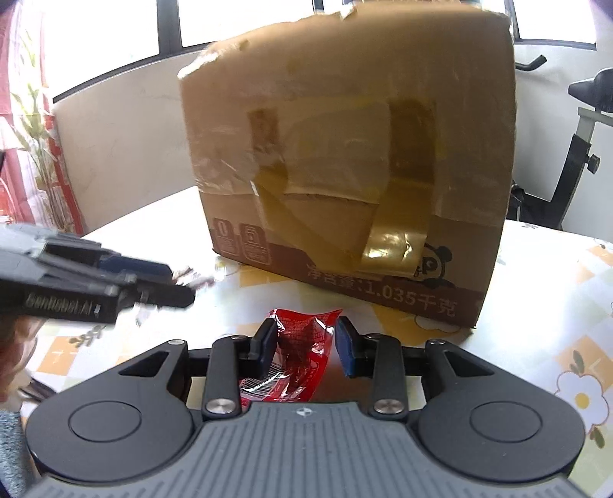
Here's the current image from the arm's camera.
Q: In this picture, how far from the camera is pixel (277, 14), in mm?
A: Around 1016 millimeters
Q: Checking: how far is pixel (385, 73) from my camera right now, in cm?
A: Around 13.3 centimeters
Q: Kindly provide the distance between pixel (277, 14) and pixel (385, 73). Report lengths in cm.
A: Around 139.1 centimeters
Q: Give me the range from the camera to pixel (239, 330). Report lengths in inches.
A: Around 8.4 inches
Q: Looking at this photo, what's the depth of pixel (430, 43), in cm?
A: Around 10.9 centimeters
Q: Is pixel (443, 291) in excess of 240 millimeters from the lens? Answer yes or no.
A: No
